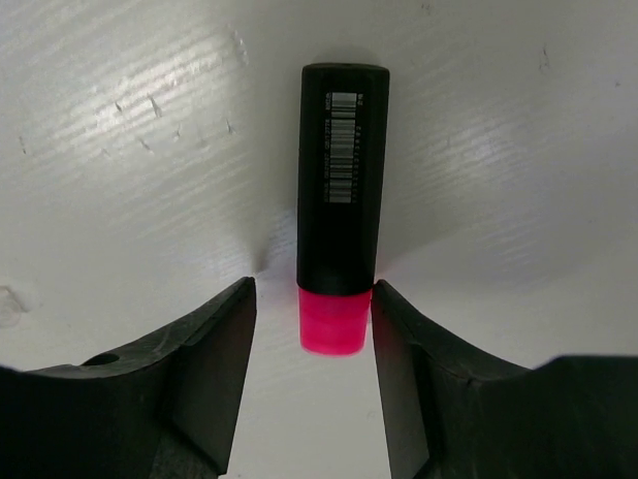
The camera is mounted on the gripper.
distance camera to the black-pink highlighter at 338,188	12.1 cm
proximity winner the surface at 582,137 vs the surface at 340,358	the surface at 582,137
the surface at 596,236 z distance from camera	14.4 cm
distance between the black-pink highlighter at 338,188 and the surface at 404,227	3.4 cm
